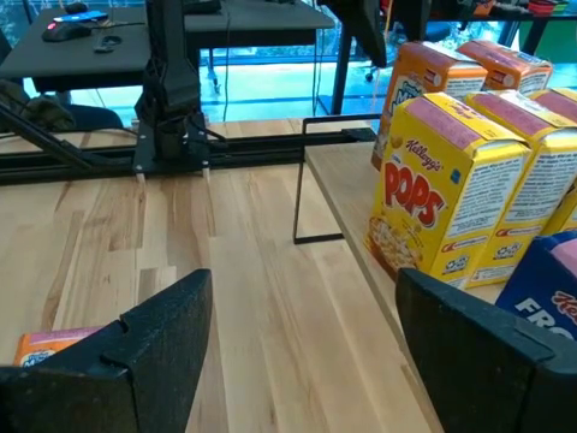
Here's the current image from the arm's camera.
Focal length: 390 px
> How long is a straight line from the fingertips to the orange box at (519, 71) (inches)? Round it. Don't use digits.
Twelve inches.
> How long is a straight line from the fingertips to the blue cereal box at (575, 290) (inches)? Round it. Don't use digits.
Four inches.
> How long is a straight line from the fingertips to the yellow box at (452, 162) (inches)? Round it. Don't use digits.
Six inches.
